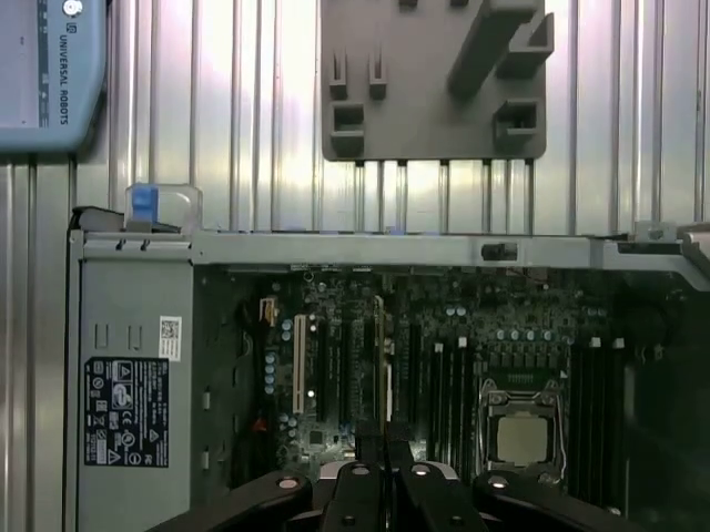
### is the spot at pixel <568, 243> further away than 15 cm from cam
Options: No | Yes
Yes

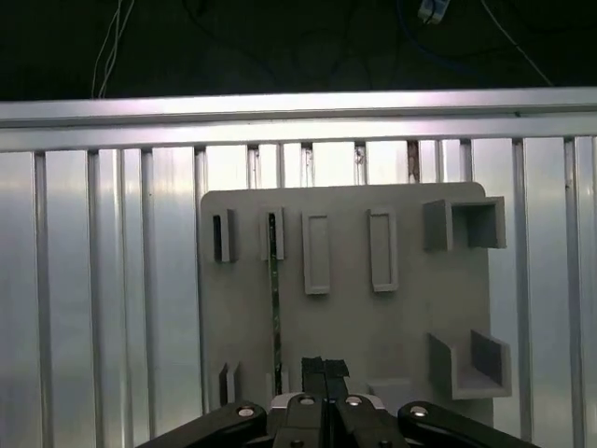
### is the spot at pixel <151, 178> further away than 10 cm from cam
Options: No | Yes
Yes

